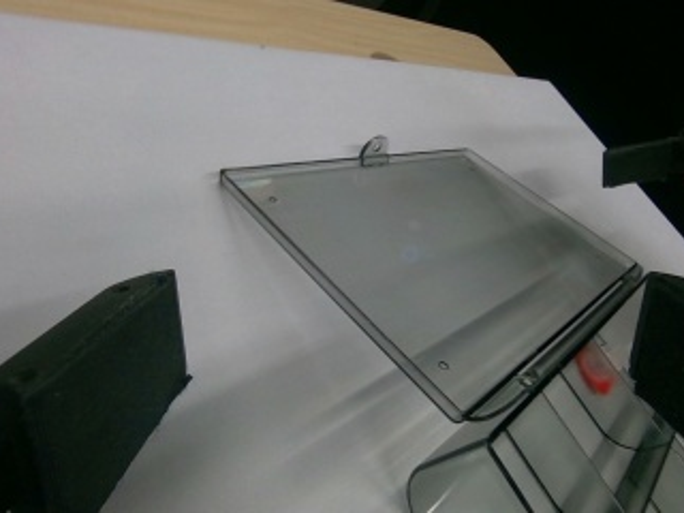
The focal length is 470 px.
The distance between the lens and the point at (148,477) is 11.7 cm.
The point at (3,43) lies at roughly 16.7 cm from the camera.
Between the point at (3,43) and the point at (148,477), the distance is 15.5 cm.
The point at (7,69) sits 16.1 cm from the camera.
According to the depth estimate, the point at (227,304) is 15.4 cm from the camera.
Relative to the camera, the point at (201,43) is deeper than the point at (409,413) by 5.9 cm.
